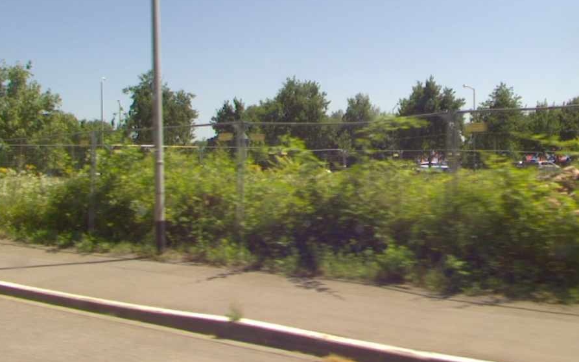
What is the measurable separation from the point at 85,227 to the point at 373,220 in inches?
233

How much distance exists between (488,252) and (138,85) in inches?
2403

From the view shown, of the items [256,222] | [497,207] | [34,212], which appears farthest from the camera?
[34,212]

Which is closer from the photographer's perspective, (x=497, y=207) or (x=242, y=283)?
(x=497, y=207)

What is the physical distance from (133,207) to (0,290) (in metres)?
2.99

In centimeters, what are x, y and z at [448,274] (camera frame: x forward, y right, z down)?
(727, 184, 104)

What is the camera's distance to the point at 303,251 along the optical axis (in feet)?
29.2

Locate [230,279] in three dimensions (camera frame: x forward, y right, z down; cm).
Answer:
(827, -74, 122)

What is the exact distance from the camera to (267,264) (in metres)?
8.92

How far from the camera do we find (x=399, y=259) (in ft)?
24.8

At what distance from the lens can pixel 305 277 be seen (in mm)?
8082

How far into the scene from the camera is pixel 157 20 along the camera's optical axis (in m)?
10.0

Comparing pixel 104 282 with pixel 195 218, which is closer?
pixel 104 282

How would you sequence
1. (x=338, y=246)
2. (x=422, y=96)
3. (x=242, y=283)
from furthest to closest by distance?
(x=422, y=96), (x=338, y=246), (x=242, y=283)

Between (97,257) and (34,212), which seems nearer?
(97,257)

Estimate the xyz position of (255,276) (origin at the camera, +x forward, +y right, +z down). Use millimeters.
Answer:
(8414, -435, 1189)

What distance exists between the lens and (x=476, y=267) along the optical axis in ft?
24.1

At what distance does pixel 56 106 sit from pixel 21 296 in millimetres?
19766

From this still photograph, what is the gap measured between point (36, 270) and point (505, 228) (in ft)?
21.1

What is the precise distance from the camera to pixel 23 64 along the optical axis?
25.7 m

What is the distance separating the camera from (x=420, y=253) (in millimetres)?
7767

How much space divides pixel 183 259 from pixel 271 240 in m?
1.40

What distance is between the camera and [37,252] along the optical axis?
10932 millimetres
